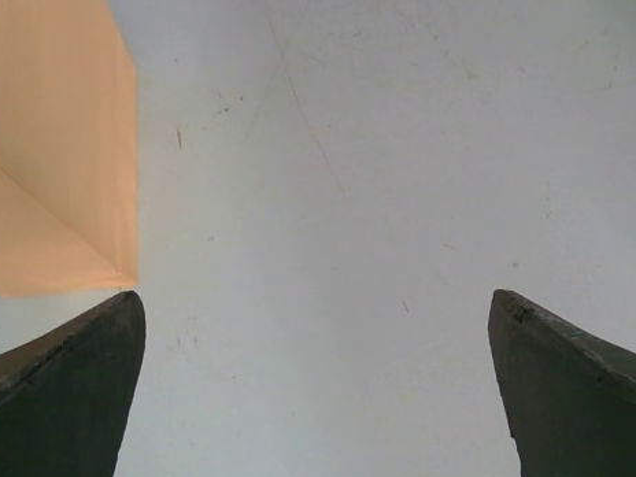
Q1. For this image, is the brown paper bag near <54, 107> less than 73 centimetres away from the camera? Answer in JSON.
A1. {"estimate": true}

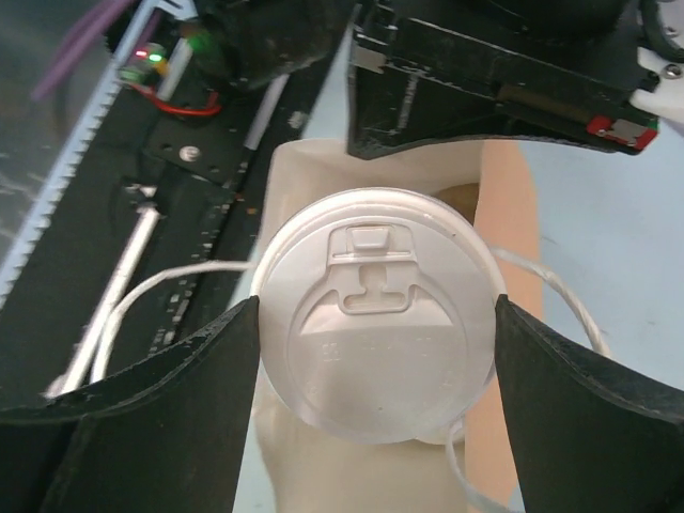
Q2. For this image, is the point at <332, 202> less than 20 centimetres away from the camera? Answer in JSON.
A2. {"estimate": true}

